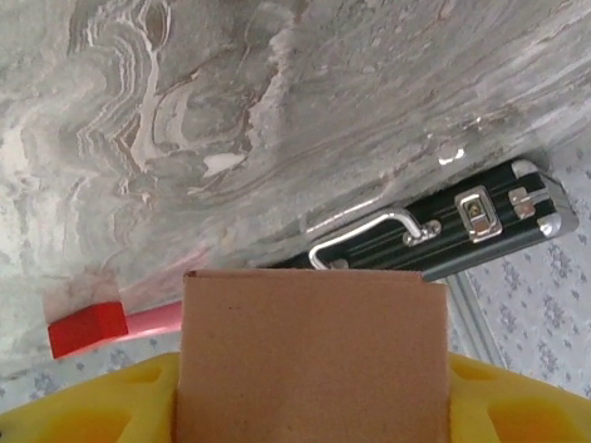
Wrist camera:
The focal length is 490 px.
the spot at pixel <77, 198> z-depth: 18.8 centimeters
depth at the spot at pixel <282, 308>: 7.5 centimeters
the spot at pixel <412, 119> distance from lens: 22.6 centimeters
